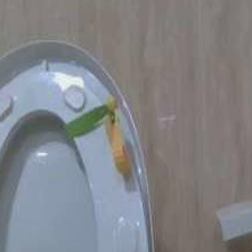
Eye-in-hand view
point-to-point distance the lid @ (x=38, y=219)–the spot at pixel (x=22, y=83) (meters)	0.184
measured distance the spot at pixel (x=146, y=113) to the spot at pixel (x=78, y=142) (meters)	0.284
dist the spot at pixel (x=41, y=218) to the spot at pixel (x=112, y=47) (meters)	0.386
depth of the spot at pixel (x=78, y=142) (meters)	0.634
the spot at pixel (x=146, y=113) distance from lens (meters)	0.883
depth reading for the spot at pixel (x=112, y=47) (meters)	0.912
